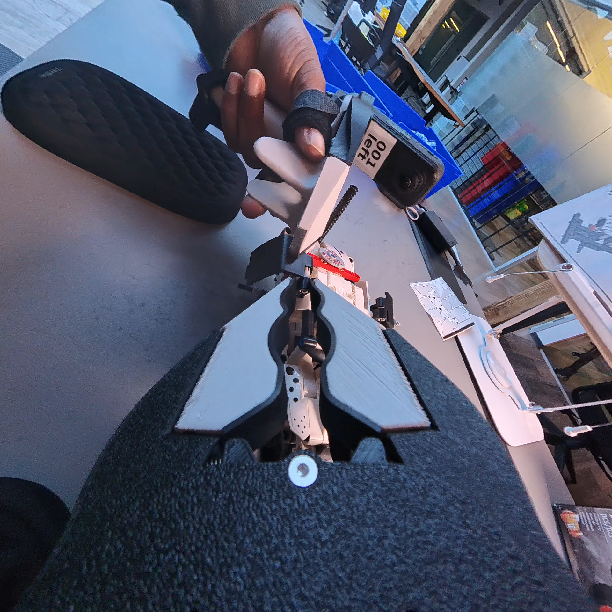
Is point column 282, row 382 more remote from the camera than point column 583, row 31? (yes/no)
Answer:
no
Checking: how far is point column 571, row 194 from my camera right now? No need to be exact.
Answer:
Roughly 3.2 m from the viewpoint.
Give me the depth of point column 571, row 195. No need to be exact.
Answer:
Approximately 3.2 m.
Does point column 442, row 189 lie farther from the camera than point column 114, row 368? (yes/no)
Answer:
yes
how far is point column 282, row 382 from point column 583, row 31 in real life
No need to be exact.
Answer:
Best guess: 6.3 m.
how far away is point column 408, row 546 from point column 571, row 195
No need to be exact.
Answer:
About 4.8 m, straight-line.
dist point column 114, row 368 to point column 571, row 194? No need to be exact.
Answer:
The distance is about 4.8 m.
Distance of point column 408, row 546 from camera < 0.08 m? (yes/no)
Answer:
yes
